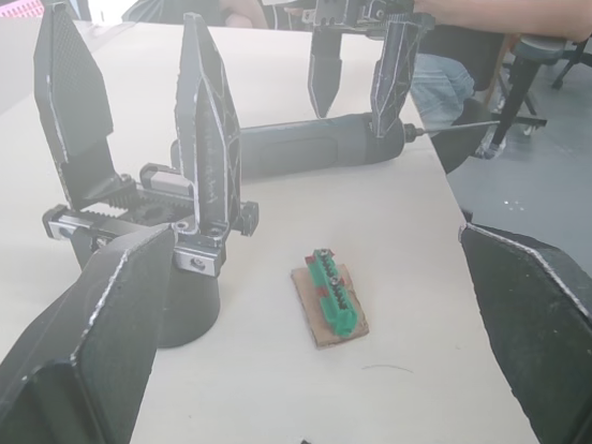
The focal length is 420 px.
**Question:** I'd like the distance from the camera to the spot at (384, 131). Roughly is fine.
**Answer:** 30 centimetres

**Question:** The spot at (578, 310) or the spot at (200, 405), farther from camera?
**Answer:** the spot at (200, 405)

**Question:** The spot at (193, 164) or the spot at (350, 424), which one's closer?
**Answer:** the spot at (193, 164)

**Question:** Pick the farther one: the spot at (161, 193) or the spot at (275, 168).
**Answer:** the spot at (275, 168)

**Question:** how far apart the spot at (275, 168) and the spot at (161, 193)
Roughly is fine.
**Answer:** 13 centimetres

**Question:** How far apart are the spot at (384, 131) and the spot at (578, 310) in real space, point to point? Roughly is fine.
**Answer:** 25 centimetres

